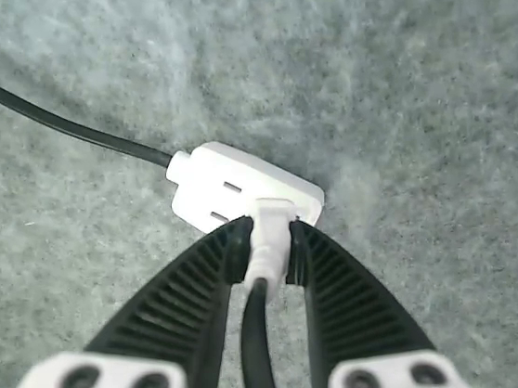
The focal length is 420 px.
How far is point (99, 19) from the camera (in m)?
0.157
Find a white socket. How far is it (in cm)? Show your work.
Location: (237, 193)
Endpoints: (176, 189), (305, 180)
Size in pixels = sqrt((305 - 176)^2 + (189 - 180)^2) = 129 px
Actual size ≈ 5.0 cm
Depth = focal length * actual size / size in pixels = 420 * 5.0 / 129 = 16.3 cm
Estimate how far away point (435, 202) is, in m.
0.159
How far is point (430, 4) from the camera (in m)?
0.144
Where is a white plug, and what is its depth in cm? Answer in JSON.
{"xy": [271, 219], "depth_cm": 12.4}
